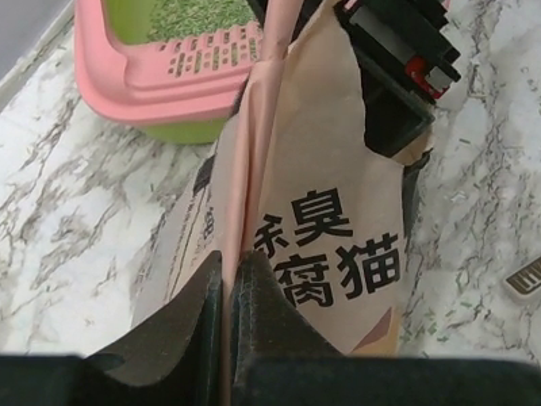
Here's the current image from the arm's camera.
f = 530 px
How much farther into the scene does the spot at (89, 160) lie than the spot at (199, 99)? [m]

0.111 meters

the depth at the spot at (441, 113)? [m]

0.408 meters

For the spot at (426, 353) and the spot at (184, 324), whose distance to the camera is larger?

the spot at (426, 353)

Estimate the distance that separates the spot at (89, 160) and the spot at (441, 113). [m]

0.299 meters

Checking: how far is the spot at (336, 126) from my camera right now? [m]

0.189 meters

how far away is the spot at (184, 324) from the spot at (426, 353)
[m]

0.279 meters

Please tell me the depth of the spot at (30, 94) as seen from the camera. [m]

0.523 meters

